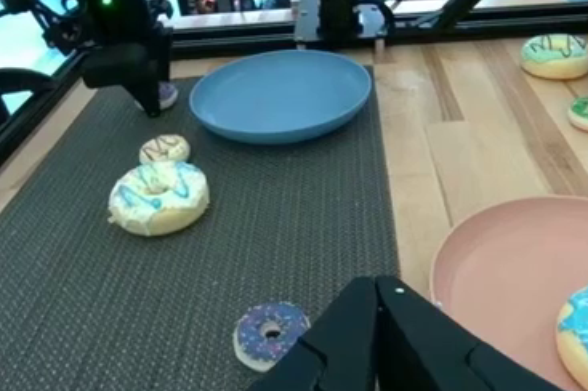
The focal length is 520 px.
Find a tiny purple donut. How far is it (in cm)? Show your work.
Position in the image: (271, 326)
Endpoints: (239, 359), (292, 306)
Span in pixels = sqrt((292 - 239)**2 + (359 - 306)**2) = 75 px
Actual span ~ 4.9 cm
Distance = focal length * actual span / span in pixels = 520 * 4.9 / 75 = 34.0 cm
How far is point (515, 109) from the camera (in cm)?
57.2
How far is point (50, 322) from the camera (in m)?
0.368
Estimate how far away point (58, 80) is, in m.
0.678
